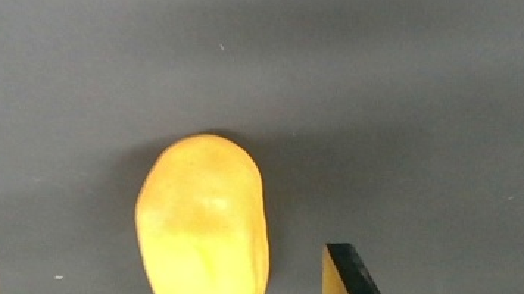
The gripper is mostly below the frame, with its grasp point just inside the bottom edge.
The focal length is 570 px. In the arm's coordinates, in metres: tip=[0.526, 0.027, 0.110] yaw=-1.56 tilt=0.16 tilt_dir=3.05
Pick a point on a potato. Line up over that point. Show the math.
Potato: at (203, 235)
Where the gripper would land: (176, 165)
Offset right in the image ≈ 0.012 m
Offset up in the image ≈ -0.024 m
Image right, in the arm's axes = (cos(yaw), sin(yaw)) = (cos(-1.56), sin(-1.56)) = (0.011, -1.000)
Image up, in the arm's axes = (-sin(yaw), cos(yaw)) = (1.000, 0.011)
Move = offset right × image right + offset up × image up = 0.012 × (0.011, -1.000) + (-0.024) × (1.000, 0.011) = (-0.024, -0.012) m
Target = tip + move = (0.526, 0.027) + (-0.024, -0.012) = (0.502, 0.015) m
Length of the move = √((-0.024)² + (-0.012)²) = 0.027 m
Lined up already (within 0.02 m)? 0.027 ≥ 0.02, so no
